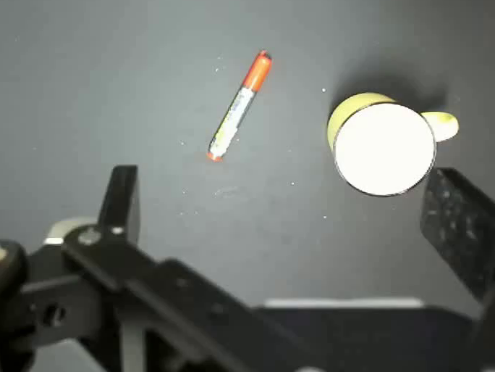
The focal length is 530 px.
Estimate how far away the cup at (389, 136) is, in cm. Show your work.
True span ≈ 9.1 cm
Opposite edges: (373, 194), (399, 104)
Apparent span = √((399 − 373)² + (194 − 104)²) = 94 px
Distance = focal length × true span ÷ apparent span = 530 × 9.1 ÷ 94 = 51.3 cm
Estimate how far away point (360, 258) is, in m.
0.640
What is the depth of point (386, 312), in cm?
9.6
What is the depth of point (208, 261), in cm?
66.2
